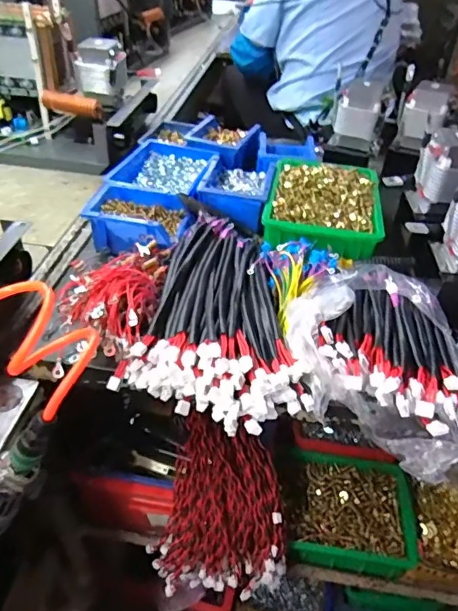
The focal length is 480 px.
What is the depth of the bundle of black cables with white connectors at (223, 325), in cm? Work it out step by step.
Edges: (259, 243), (176, 413)
Actual size: about 23.8 cm
Apparent size = sqrt((259 - 176)^2 + (413 - 243)^2) = 189 px
Depth = focal length * actual size / apparent size = 480 * 23.8 / 189 = 60.4 cm
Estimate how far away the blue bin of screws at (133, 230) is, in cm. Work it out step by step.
Edges: (82, 208), (189, 226)
Actual size: about 16.5 cm
Apparent size = sqrt((189 - 82)^2 + (226 - 208)^2) = 109 px
Depth = focal length * actual size / apparent size = 480 * 16.5 / 109 = 72.7 cm
